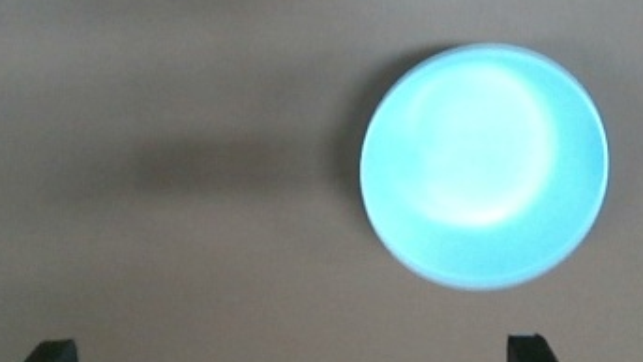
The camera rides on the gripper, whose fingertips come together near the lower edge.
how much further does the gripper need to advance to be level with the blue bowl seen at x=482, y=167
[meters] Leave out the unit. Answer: 0.229
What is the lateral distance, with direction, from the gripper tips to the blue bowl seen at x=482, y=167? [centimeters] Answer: 8.9 to the right
